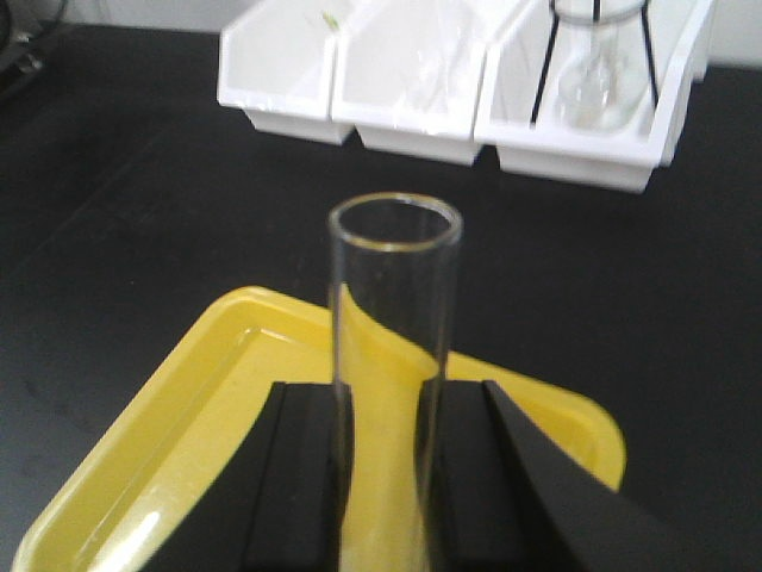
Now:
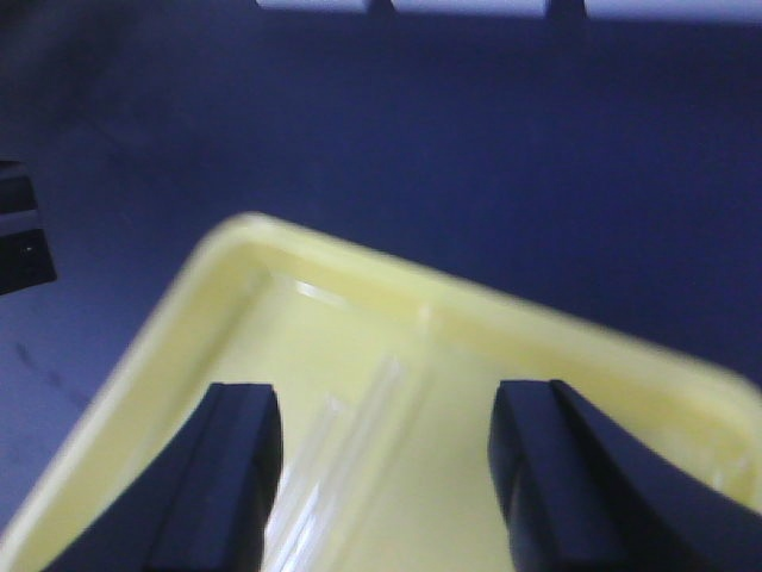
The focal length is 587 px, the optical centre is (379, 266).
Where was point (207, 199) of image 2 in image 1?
[205, 271]
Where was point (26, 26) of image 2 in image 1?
[34, 116]
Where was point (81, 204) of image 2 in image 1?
[89, 268]
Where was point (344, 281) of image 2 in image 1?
[322, 335]
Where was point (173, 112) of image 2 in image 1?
[175, 201]
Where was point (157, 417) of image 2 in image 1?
[161, 436]
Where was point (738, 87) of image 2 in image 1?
[595, 223]
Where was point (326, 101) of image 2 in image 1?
[307, 205]
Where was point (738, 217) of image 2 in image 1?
[591, 306]
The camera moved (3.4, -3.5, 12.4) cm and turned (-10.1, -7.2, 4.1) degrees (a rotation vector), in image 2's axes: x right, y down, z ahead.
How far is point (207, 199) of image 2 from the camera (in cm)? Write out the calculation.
In image 1: (205, 271)
Lens distortion: small
Corrected for the turn = (205, 271) rotated by (10.1, 7.2, -4.1) degrees = (278, 178)
Shift in x = 278 - 207 = 71 px
Pixels from centre = 278 - 379 = -101 px
Depth = (focal length · move right - pixels from centre · move ahead) / shift = (587 · 3.4 - (-101) · 12.4) / 71 = (1995.8 - (-1252.4)) / 71 = 3248.2 / 71 = 45.7 cm
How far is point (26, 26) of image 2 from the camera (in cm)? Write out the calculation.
In image 1: (34, 116)
Lens distortion: small
Corrected for the turn = (34, 116) rotated by (10.1, 7.2, -4.1) degrees = (98, 36)
Shift in x = 98 - 26 = 72 px
Pixels from centre = 98 - 379 = -281 px
Depth = (focal length · move right - pixels from centre · move ahead) / shift = (587 · 3.4 - (-281) · 12.4) / 72 = (1995.8 - (-3484.4)) / 72 = 5480.2 / 72 = 76.1 cm
